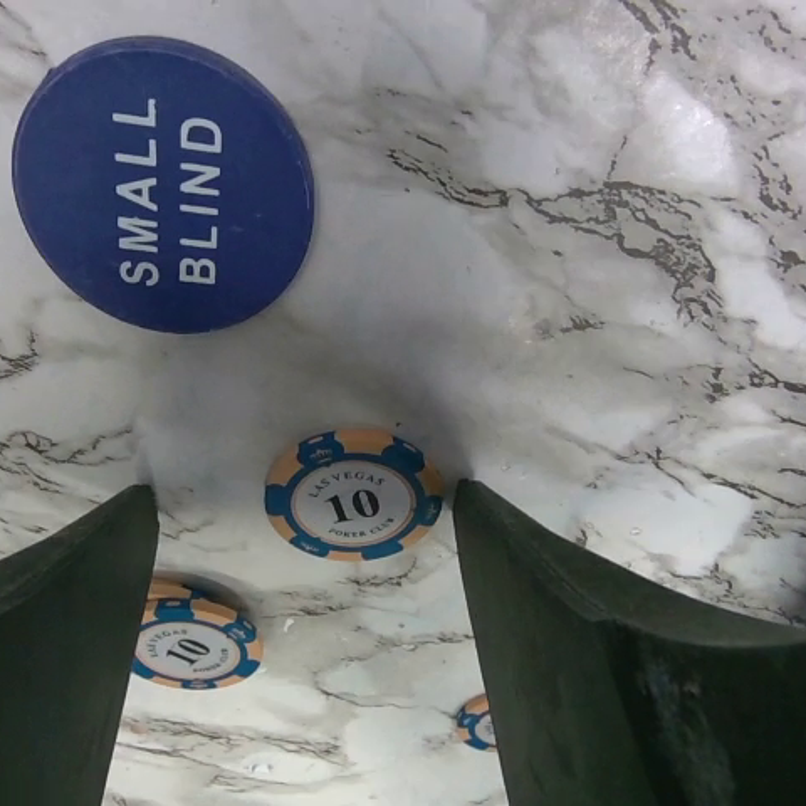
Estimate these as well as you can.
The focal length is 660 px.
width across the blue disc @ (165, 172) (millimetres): 48
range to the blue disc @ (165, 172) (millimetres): 102
